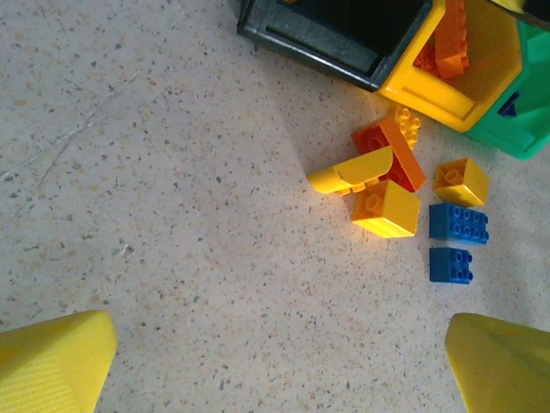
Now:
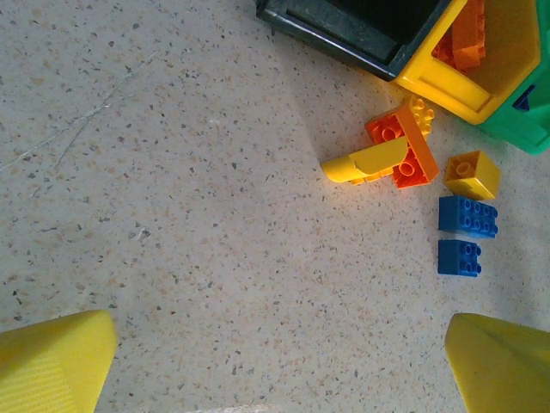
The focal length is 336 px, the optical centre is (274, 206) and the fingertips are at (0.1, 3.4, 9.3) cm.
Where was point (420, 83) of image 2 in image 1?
[404, 93]
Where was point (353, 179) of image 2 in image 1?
[340, 190]
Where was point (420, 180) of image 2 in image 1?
[407, 188]
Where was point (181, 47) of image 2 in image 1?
[164, 65]
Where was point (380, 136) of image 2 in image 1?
[366, 146]
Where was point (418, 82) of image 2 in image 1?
[402, 92]
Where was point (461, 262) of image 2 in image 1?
[452, 270]
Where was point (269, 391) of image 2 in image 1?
[258, 406]
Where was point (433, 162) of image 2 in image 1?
[419, 170]
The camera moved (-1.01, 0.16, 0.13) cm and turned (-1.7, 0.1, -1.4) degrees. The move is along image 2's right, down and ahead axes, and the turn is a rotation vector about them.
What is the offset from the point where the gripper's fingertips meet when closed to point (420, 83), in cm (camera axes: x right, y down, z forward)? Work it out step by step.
Match in image 1: (404, 93)
Lens distortion: small, but the parallax is too slight for a reliable depth
Depth ≈ 26.4 cm
Right of the camera = (x - centre x) · depth / focal length = (420 - 274) · 26.4 / 336 = 11.5 cm
Down from the camera = (y - centre y) · depth / focal length = (83 - 206) · 26.4 / 336 = -9.7 cm
From the fingertips = (right, down, depth) - fingertips = (11.5, -9.7, 26.4) - (0.1, 3.4, 9.3) = (11.4, -13.1, 17.1) cm
Would the fingertips close on that exact spot? no
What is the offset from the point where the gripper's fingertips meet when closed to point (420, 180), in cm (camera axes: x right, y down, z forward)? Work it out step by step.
Match in image 1: (407, 188)
Lens distortion: small
With the camera's turn undone = (407, 188) rotated by (1.7, -0.1, 1.4) degrees = (407, 181)
Shift in x = 407 - 420 = -13 px
Pixels from centre = 407 - 274 = 133 px
Depth = (focal length · move right - pixels from centre · move ahead) / shift = (336 · (-1.01) - 133 · 0.13) / (-13) = (-339.36 - 17.29) / (-13) = -356.65 / (-13) = 27.4 cm
Right of the camera = (x - centre x) · depth / focal length = (420 - 274) · 27.4 / 336 = 11.9 cm
Down from the camera = (y - centre y) · depth / focal length = (180 - 206) · 27.4 / 336 = -2.1 cm
From the fingertips = (right, down, depth) - fingertips = (11.9, -2.1, 27.4) - (0.1, 3.4, 9.3) = (11.8, -5.5, 18.1) cm
Would the fingertips close on that exact spot? no
